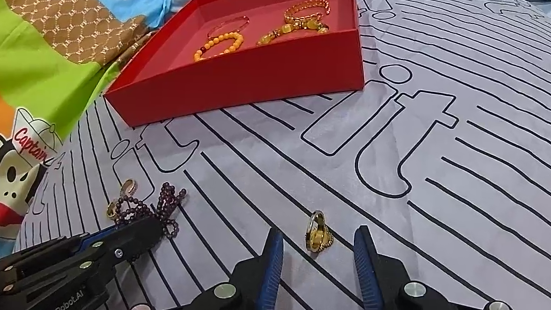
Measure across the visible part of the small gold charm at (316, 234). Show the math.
Actual size ≈ 1.8 cm
Edges: (310, 219), (323, 250)
Size in the image = sqrt((323 - 310)^2 + (250 - 219)^2) = 34 px
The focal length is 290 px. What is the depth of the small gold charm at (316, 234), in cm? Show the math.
Distance = focal length * actual size / size in the image = 290 * 1.8 / 34 = 15.4 cm
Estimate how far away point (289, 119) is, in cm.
20.4
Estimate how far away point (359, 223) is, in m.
0.146
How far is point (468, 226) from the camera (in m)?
0.130
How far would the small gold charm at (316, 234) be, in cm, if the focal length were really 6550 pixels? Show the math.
Distance = focal length * actual size / size in the image = 6550 * 1.8 / 34 = 346.8 cm
